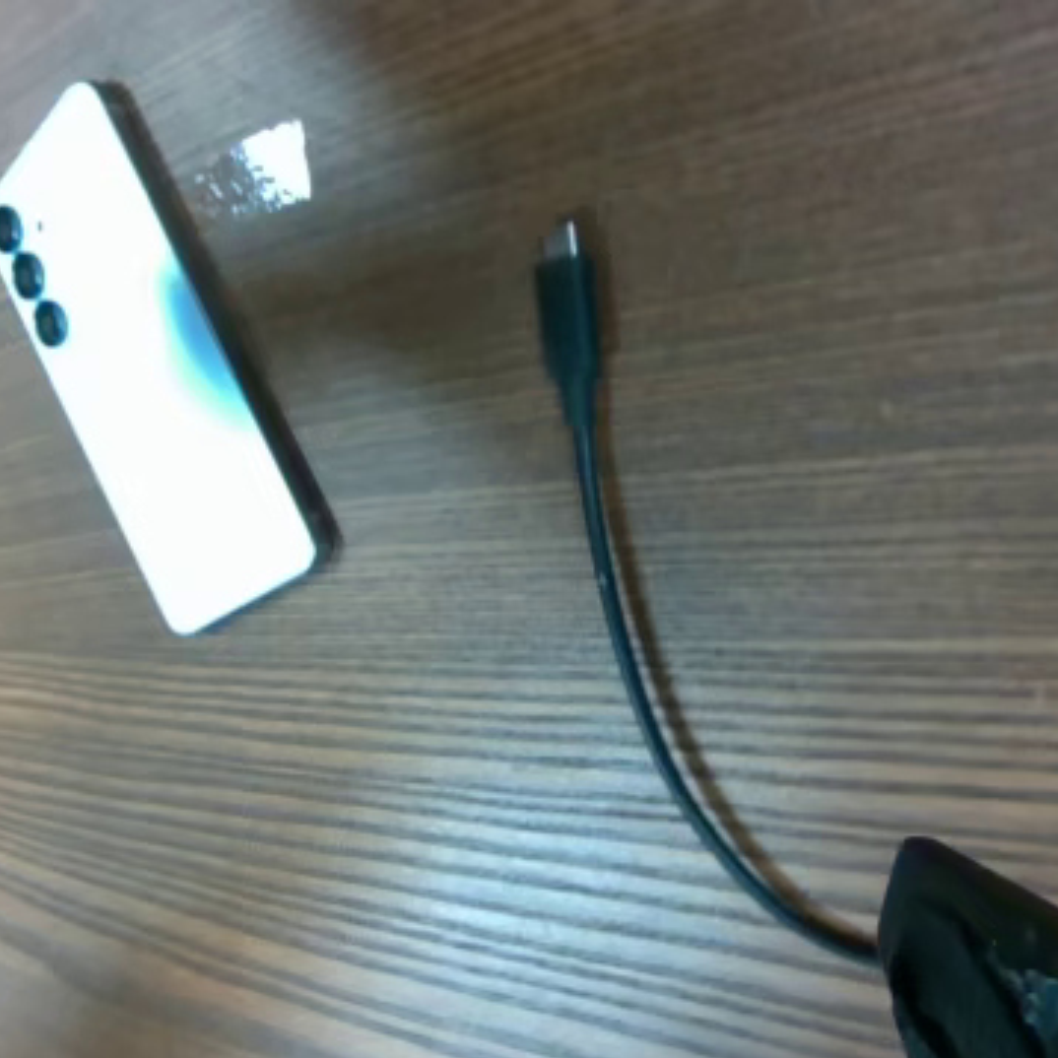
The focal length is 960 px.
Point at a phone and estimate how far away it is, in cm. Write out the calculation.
Pixel: (87, 226)
Endpoints: (39, 128), (260, 599)
Size in pixels = √((260 − 39)² + (599 − 128)²) = 520 px
True size ≈ 14.8 cm
Distance = focal length × true size / size in pixels = 960 × 14.8 / 520 = 27.3 cm
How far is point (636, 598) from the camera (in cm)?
20.7
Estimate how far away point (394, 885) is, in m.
0.270
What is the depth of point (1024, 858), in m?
0.175
